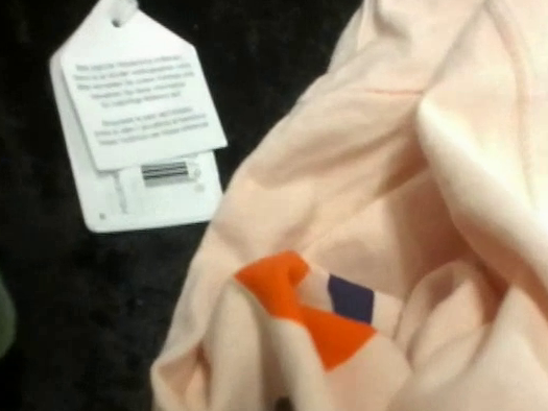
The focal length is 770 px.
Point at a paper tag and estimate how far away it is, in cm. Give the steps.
Position in the image: (134, 74)
Edge pixels: (72, 101), (197, 58)
Span in the image = √((197 − 72)² + (101 − 58)²) = 132 px
Actual span ≈ 3.2 cm
Depth = focal length × actual span ÷ span in the image = 770 × 3.2 ÷ 132 = 18.7 cm
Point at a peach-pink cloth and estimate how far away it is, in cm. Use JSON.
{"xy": [495, 270], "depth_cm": 16.0}
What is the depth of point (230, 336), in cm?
15.8
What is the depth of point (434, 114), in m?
0.161
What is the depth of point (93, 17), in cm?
17.6
